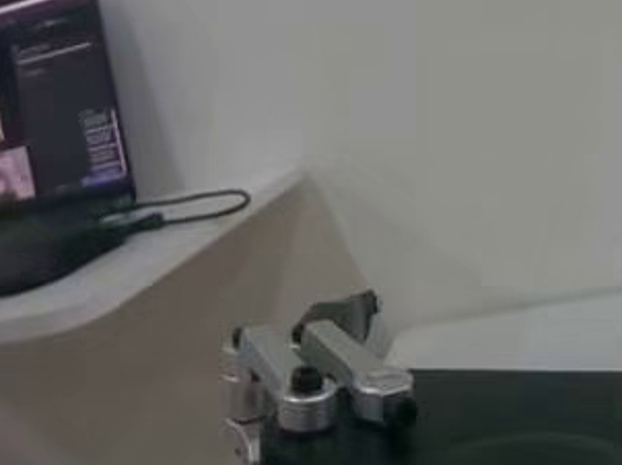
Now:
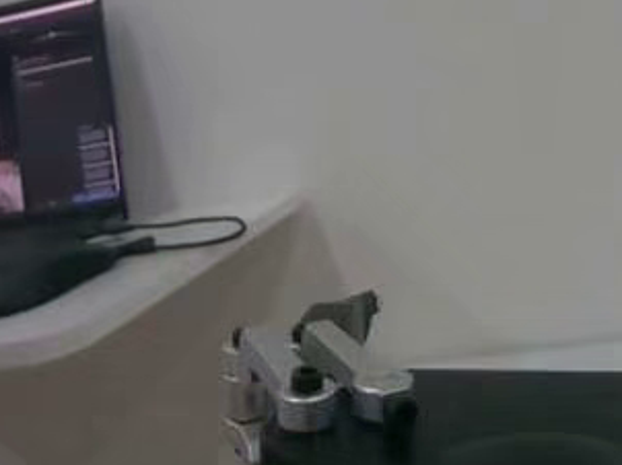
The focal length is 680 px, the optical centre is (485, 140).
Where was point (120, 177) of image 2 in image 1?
[126, 158]
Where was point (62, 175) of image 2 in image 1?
[70, 160]
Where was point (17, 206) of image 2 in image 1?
[28, 192]
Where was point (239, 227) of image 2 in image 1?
[244, 199]
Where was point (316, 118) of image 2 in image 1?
[313, 90]
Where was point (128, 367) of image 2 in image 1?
[147, 342]
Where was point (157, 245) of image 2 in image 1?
[165, 220]
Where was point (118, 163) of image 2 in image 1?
[123, 145]
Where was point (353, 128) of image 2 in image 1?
[350, 98]
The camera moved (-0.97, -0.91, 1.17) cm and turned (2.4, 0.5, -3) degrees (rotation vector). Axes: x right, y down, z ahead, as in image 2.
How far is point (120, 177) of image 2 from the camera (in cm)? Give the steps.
In image 1: (126, 158)
Lens distortion: small
Corrected for the turn = (126, 158) rotated by (-2.4, -0.5, 3) degrees = (117, 168)
Shift in y = 168 − 177 = -9 px, too small to triangulate
Estimated depth ≈ 70.3 cm
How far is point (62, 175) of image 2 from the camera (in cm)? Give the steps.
In image 1: (70, 160)
Lens distortion: small
Corrected for the turn = (70, 160) rotated by (-2.4, -0.5, 3) degrees = (60, 167)
Shift in y = 167 − 175 = -8 px, too small to triangulate
Estimated depth ≈ 71.0 cm
